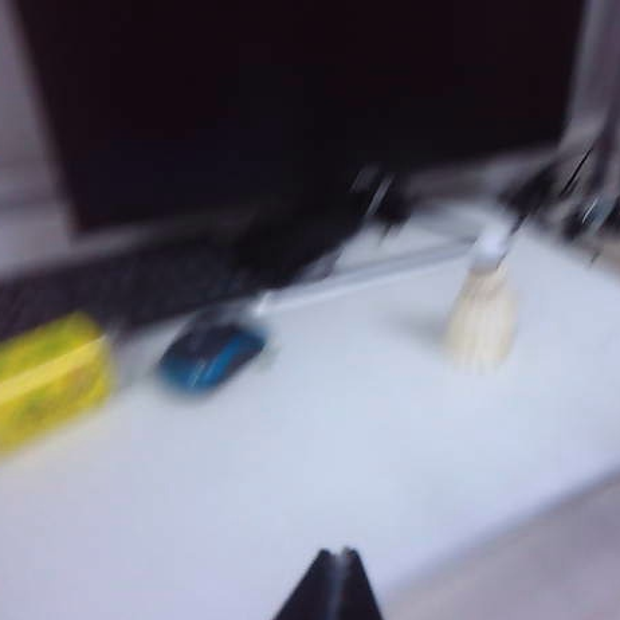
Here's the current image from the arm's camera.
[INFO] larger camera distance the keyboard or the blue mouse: The keyboard.
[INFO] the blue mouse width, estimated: 0.050 meters.
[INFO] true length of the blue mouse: 0.071 meters.
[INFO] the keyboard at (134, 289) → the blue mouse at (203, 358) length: 0.135 meters.
